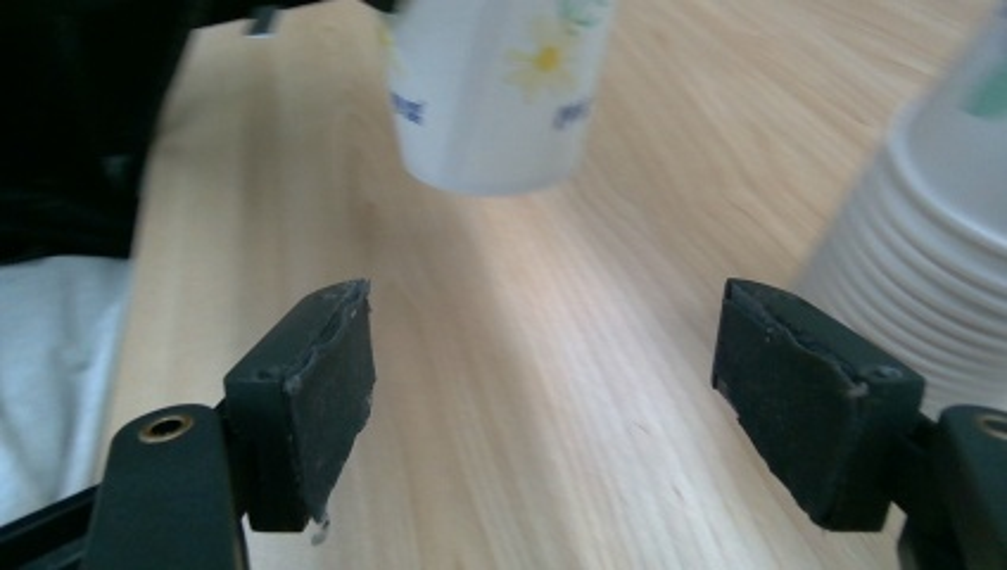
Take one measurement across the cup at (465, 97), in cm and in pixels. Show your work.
True size ~ 5.3 cm
Edge pixels: (390, 97), (592, 97)
Apparent size = 592 - 390 = 202 px
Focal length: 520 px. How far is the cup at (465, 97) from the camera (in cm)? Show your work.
Distance from the camera = focal length * true size / apparent size = 520 * 5.3 / 202 = 13.6 cm
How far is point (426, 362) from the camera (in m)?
0.22
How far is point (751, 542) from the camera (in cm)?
17.1
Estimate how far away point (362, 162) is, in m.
0.30
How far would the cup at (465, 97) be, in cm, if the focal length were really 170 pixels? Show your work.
Distance from the camera = focal length * true size / apparent size = 170 * 5.3 / 202 = 4.5 cm
